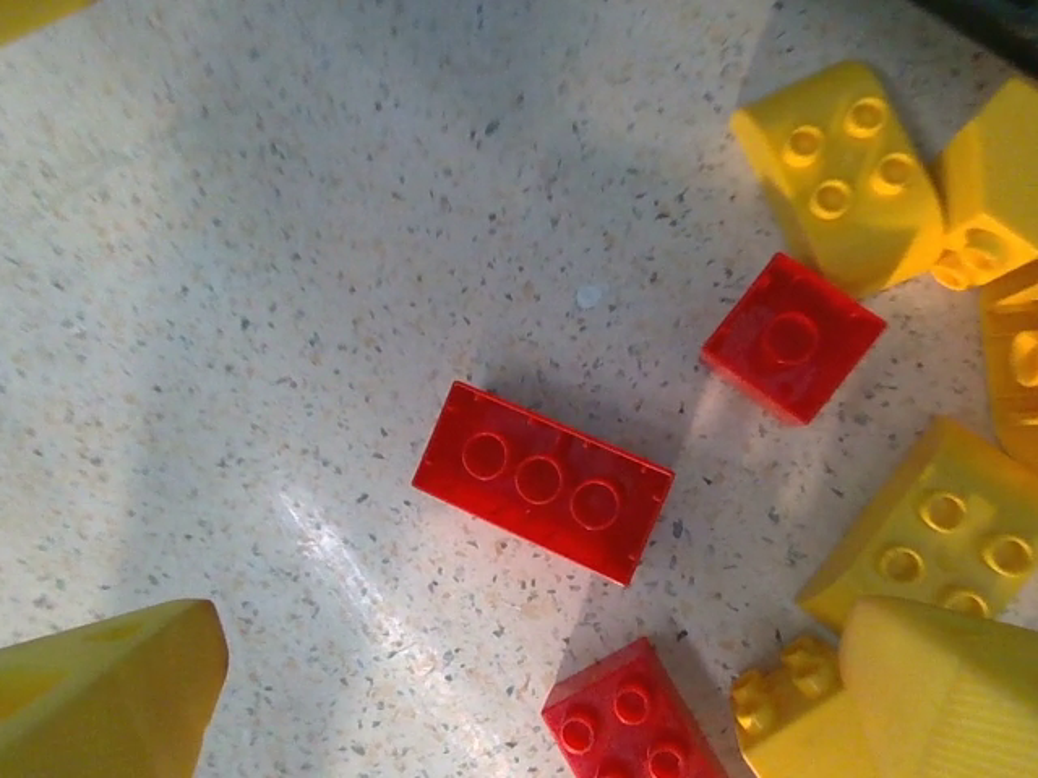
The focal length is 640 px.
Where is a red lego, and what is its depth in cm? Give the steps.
Pixel: (539, 478)
Edges: (432, 436), (651, 530)
Span in pixels = √((651 - 432)² + (530 - 436)²) = 238 px
Actual span ≈ 6.3 cm
Distance from the camera = focal length × actual span / span in pixels = 640 × 6.3 / 238 = 16.9 cm
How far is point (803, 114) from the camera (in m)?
0.164
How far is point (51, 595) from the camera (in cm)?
22.3
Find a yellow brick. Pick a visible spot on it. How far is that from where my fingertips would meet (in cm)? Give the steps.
Where the fingertips would meet: at (530, 631), depth ≈ 9.3 cm
Yellow brick: at (849, 187), depth ≈ 15.7 cm
Forward = object depth - fingertip depth = 15.7 - 9.3 = 6.4 cm
Right of the fingertips ≈ 8.0 cm
Down from the fingertips ≈ -8.7 cm
Distance = √(forward² + right² + down²) = √(6.4² + 8.0² + (-8.7)²) = 13.4 cm
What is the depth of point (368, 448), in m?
0.202
